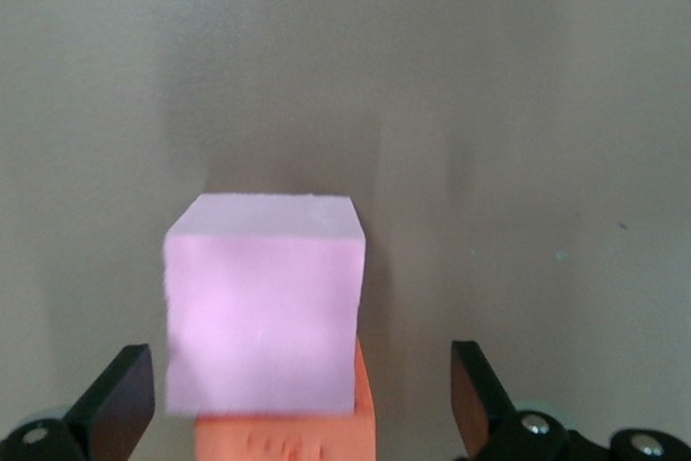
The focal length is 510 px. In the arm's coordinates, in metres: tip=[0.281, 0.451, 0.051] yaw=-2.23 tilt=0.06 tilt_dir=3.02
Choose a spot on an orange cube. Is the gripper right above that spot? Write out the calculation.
Orange cube: at (292, 447)
Spot straight below the gripper: (302, 351)
Offset right in the picture ≈ -0.004 m
Offset up in the picture ≈ -0.029 m
Picture right, in the arm's axes = (cos(yaw), sin(yaw)) = (cos(-2.23), sin(-2.23)) = (-0.612, -0.790)
Picture up, in the arm's axes = (-sin(yaw), cos(yaw)) = (0.790, -0.612)
Move = offset right × picture right + offset up × picture up = -0.004 × (-0.612, -0.790) + (-0.029) × (0.790, -0.612) = (-0.020, 0.021) m
Target = tip + move = (0.281, 0.451) + (-0.020, 0.021) = (0.261, 0.472) m
Length of the move = √((-0.020)² + 0.021²) = 0.029 m
Lined up (within 0.02 m)? 0.029 ≥ 0.02, so no
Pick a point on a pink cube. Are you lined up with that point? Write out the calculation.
Pink cube: at (266, 297)
Spot straight below the gripper: (302, 351)
Offset right in the picture ≈ -0.010 m
Offset up in the picture ≈ 0.024 m
Picture right, in the arm's axes = (cos(yaw), sin(yaw)) = (cos(-2.23), sin(-2.23)) = (-0.612, -0.790)
Picture up, in the arm's axes = (-sin(yaw), cos(yaw)) = (0.790, -0.612)
Move = offset right × picture right + offset up × picture up = -0.010 × (-0.612, -0.790) + 0.024 × (0.790, -0.612) = (0.025, -0.007) m
Target = tip + move = (0.281, 0.451) + (0.025, -0.007) = (0.306, 0.444) m
Length of the move = √(0.025² + (-0.007)²) = 0.026 m
Lined up (within 0.02 m)? 0.026 ≥ 0.02, so no
